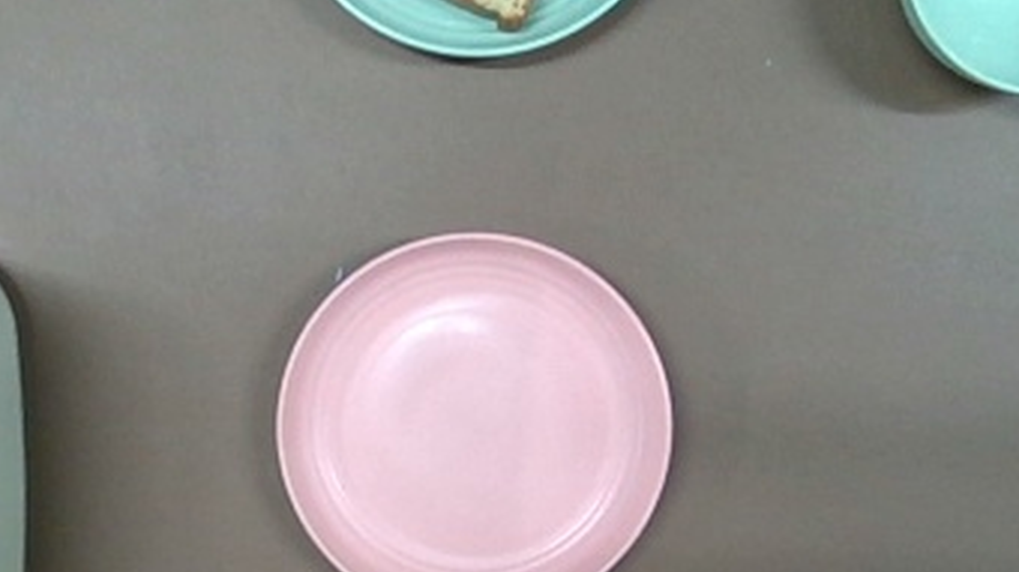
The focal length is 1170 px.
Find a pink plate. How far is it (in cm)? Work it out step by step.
Pixel: (475, 405)
Endpoints: (277, 428), (669, 428)
Size in the image = 669 - 277 = 392 px
Real size ≈ 20.0 cm
Distance = focal length * real size / size in the image = 1170 * 20.0 / 392 = 59.7 cm
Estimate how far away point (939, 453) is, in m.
0.596
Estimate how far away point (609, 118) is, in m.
0.581
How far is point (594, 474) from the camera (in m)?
0.605
